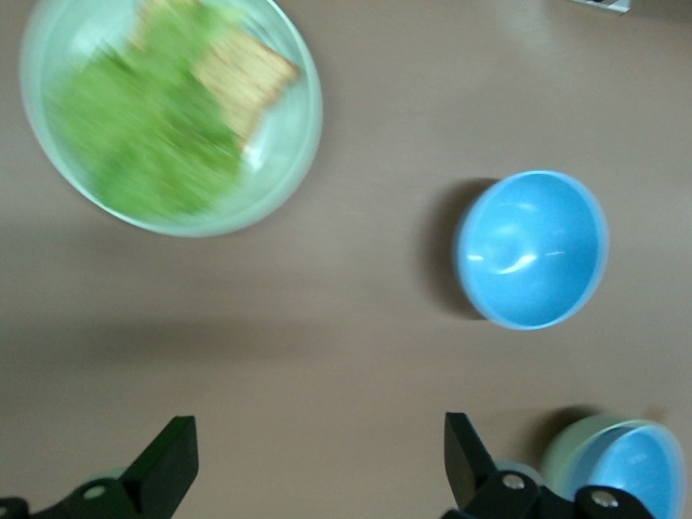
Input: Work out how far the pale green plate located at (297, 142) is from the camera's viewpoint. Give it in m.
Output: 0.34 metres, roughly.
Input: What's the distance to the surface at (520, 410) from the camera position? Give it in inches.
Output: Estimated at 17 inches.
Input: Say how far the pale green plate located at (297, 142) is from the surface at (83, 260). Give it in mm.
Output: I get 196 millimetres.
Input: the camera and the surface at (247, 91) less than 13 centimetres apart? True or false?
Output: false
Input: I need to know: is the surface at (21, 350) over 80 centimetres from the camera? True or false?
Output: false
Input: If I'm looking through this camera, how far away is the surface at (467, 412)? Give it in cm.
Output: Approximately 42 centimetres.
